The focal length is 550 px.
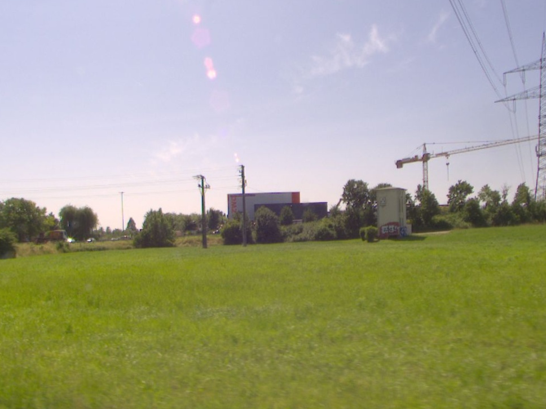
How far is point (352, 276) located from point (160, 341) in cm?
1656

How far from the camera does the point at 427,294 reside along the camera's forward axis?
18312mm

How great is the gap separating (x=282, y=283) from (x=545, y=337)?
593 inches

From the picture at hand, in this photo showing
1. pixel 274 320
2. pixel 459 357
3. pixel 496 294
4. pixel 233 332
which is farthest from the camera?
pixel 496 294

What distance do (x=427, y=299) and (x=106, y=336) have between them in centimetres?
971

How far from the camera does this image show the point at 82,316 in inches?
564

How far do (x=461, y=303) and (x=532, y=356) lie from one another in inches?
264

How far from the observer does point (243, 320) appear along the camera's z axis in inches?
517

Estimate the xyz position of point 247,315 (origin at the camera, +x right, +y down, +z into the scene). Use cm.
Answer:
(-64, 270, 1374)

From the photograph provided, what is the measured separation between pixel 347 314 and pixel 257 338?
4426 mm

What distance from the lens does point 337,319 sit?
13.0 metres

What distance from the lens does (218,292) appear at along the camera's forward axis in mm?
20555

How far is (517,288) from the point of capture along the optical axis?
19763 millimetres

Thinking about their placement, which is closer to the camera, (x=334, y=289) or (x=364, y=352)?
(x=364, y=352)

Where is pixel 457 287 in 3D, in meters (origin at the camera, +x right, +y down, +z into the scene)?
(7.00, 3.02, 21.03)

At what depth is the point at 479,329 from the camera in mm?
11211

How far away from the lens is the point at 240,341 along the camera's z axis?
33.8 ft

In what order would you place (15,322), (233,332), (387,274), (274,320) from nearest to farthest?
(233,332) < (274,320) < (15,322) < (387,274)

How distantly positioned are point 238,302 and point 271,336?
6.69 metres

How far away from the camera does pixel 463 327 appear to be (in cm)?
1172

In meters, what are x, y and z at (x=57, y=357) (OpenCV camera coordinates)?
(-3.59, 2.44, 8.95)

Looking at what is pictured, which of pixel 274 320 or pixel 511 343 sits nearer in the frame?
pixel 511 343

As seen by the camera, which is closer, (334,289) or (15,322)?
(15,322)
